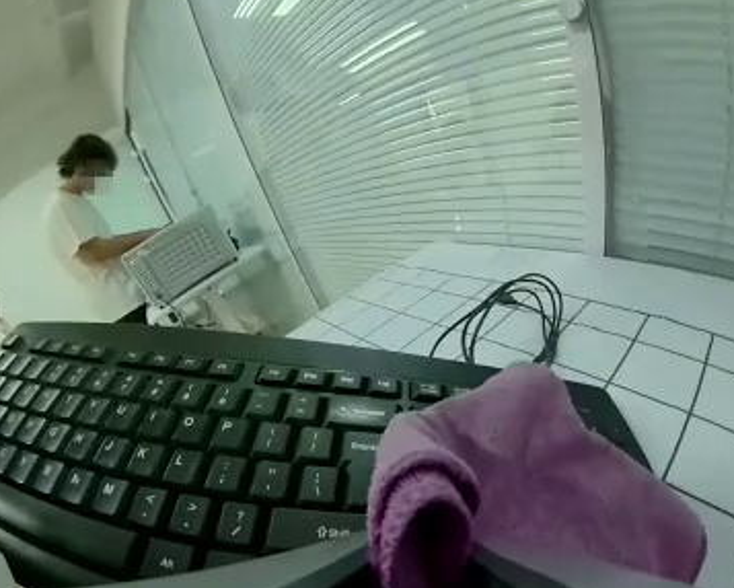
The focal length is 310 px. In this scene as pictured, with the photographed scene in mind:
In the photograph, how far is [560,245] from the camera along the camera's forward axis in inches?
18.56

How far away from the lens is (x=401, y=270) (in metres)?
0.577

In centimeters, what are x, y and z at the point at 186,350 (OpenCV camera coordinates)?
(-10.9, 2.9, 17.6)

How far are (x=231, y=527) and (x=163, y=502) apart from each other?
0.031 m

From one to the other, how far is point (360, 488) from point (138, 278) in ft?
4.888

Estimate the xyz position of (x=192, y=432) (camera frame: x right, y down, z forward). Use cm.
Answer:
(-8.2, 5.8, 12.5)

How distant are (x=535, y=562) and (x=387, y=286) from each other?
0.486 meters

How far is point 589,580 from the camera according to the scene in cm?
3.8

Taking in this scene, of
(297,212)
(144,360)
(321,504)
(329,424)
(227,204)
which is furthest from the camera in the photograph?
(227,204)

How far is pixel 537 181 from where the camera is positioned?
0.460 m

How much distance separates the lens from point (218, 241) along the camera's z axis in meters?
1.397

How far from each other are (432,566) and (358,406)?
9.1cm

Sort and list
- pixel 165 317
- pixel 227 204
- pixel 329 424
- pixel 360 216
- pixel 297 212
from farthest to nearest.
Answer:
pixel 227 204 → pixel 165 317 → pixel 297 212 → pixel 360 216 → pixel 329 424

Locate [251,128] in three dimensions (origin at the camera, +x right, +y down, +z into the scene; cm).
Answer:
(-40.5, -58.6, 107.6)

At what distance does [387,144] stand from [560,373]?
1.975 ft

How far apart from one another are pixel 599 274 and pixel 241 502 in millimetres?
455

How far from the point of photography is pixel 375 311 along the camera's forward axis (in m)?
0.461

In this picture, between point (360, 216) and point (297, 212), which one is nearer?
point (360, 216)

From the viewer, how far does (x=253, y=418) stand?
138mm

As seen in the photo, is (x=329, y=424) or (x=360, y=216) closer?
(x=329, y=424)

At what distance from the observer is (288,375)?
163mm

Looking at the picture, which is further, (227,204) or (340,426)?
(227,204)

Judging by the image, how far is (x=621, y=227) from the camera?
1.249 ft
